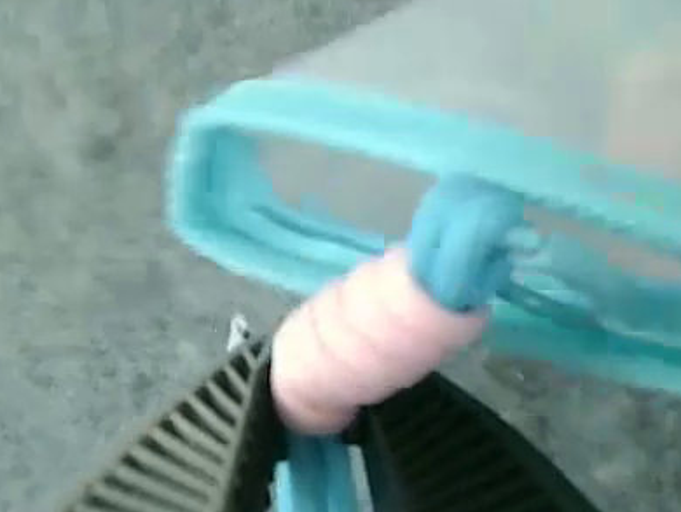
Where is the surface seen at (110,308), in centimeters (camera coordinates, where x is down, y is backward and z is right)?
(1.7, -25.6, -7.3)

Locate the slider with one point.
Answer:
(463, 238)

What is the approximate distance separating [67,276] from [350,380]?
0.609 feet

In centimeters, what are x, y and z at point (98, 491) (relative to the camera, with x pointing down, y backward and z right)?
(2.6, -9.1, -2.7)

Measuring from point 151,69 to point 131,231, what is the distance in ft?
0.187

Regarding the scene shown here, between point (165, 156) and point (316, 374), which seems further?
point (165, 156)

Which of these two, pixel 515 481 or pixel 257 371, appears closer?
pixel 515 481

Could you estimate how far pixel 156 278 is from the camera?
0.835 ft

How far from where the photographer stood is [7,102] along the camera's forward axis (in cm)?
28.2

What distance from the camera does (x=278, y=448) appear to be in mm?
114

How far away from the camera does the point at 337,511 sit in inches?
4.82

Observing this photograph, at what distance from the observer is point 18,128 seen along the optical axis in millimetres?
279

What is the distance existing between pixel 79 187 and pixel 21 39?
0.208 feet

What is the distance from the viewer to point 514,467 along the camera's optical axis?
0.092 metres

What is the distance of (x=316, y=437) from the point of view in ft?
0.383

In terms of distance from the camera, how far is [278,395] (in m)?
0.112

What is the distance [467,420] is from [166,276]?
16.9cm

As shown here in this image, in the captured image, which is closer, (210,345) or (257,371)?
(257,371)
